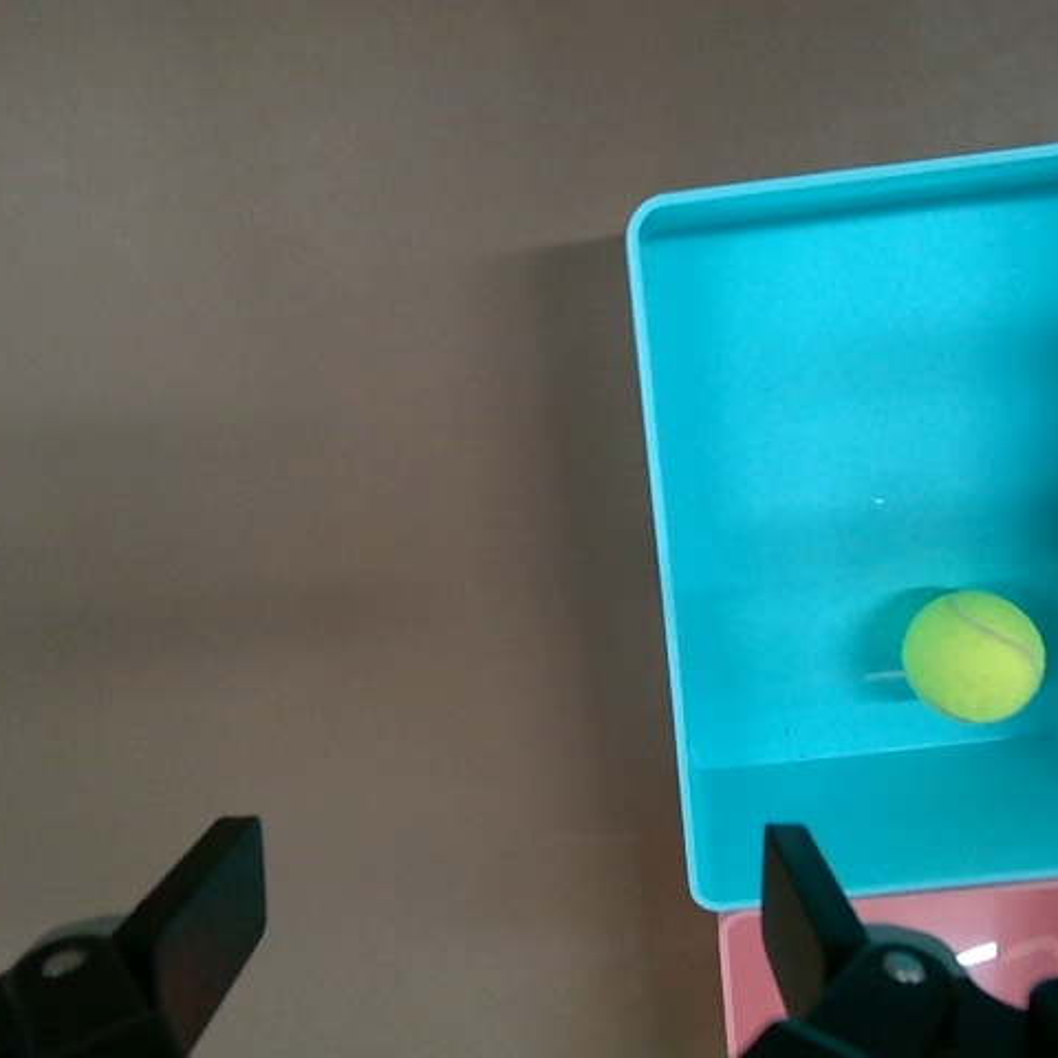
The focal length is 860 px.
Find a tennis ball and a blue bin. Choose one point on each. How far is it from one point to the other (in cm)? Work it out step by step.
Tennis ball: at (975, 651), depth ≈ 41.4 cm
Blue bin: at (984, 369), depth ≈ 41.9 cm
Gap in the image plane ≈ 13.9 cm
Depth gap = 41.9 - 41.4 = 0.5 cm
Distance = √(gap in the image plane² + depth gap²) = √(13.9² + 0.5²) = 13.9 cm
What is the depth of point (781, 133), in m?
0.383
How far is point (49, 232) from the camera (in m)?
0.398
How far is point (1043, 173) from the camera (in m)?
0.355
